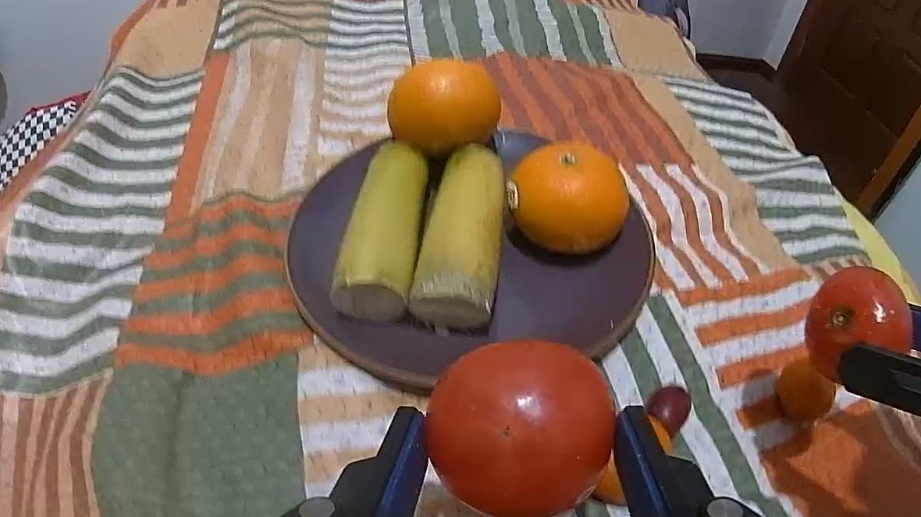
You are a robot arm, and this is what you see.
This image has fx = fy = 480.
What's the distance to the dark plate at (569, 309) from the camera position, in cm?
23.0 cm
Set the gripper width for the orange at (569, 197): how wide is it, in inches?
2.4 in
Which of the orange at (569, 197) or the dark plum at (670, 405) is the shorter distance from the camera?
the dark plum
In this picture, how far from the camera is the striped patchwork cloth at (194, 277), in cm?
21.6 cm
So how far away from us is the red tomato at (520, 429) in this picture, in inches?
4.0 in
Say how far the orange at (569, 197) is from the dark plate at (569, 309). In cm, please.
5.4 cm
